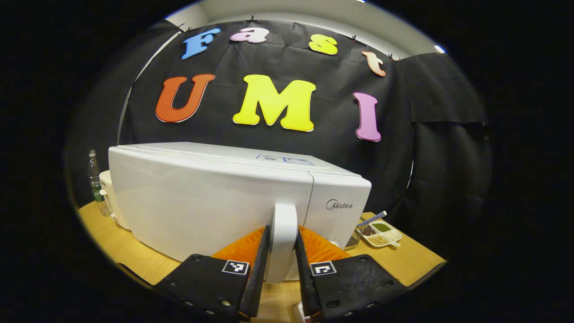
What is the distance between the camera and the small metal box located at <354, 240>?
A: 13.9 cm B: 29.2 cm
B
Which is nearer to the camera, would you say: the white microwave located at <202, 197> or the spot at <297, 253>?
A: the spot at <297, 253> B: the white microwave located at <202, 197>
A
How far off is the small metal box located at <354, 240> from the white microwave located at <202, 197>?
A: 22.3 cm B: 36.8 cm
B
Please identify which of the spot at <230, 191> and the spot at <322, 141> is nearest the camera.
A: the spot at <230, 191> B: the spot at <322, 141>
A
